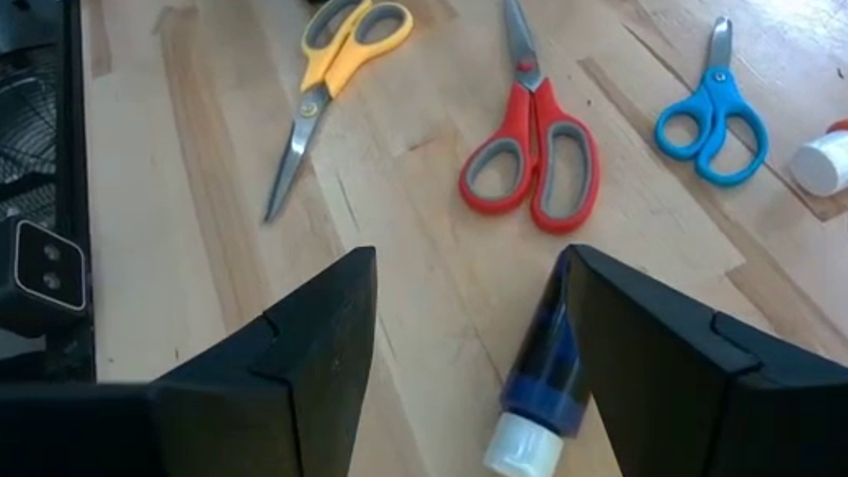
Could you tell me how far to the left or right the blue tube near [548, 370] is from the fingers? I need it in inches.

right by 1.4

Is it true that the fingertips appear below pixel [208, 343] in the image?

no

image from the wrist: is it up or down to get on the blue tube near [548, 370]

down

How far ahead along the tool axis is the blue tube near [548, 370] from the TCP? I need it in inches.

3.0

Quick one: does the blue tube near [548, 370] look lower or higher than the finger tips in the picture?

lower

